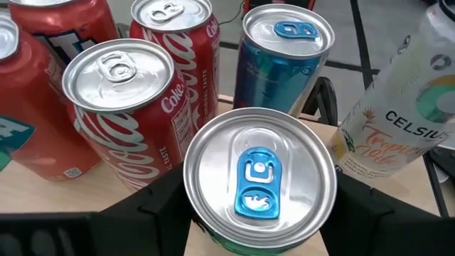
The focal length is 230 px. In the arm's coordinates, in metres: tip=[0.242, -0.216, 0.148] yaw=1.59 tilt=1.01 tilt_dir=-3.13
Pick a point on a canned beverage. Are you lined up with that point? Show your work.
Canned beverage: pixel (259, 177)
Where the gripper would land if it went straight down: (253, 167)
Error right in the image: about 0.000 m
Error up in the image: about -0.016 m
Image right, in the arm's axes = (cos(yaw), sin(yaw)) = (cos(1.59), sin(1.59)) = (-0.019, 1.000)
Image up, in the arm's axes = (-sin(yaw), cos(yaw)) = (-1.000, -0.019)
Move = error right * image right + error up * image up = 0.000 * (-0.019, 1.000) + (-0.016) * (-1.000, -0.019) = (0.016, 0.000) m
Goal = tip + move = (0.242, -0.216) + (0.016, 0.000) = (0.258, -0.216) m
Length of the move = sqrt(0.016^2 + 0.000^2) = 0.016 m
Lined up (within 0.02 m)? 0.016 < 0.02, so yes
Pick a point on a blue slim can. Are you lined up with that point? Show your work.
Blue slim can: pixel (285, 57)
Where the gripper would land if it went straight down: (253, 167)
Error right in the image: about 0.018 m
Error up in the image: about 0.050 m
Image right, in the arm's axes = (cos(yaw), sin(yaw)) = (cos(1.59), sin(1.59)) = (-0.019, 1.000)
Image up, in the arm's axes = (-sin(yaw), cos(yaw)) = (-1.000, -0.019)
Move = error right * image right + error up * image up = 0.018 * (-0.019, 1.000) + 0.050 * (-1.000, -0.019) = (-0.050, 0.017) m
Goal = tip + move = (0.242, -0.216) + (-0.050, 0.017) = (0.192, -0.199) m
Length of the move = sqrt((-0.050)^2 + 0.017^2) = 0.053 m
Lined up (within 0.02 m)? 0.053 >= 0.02, so no
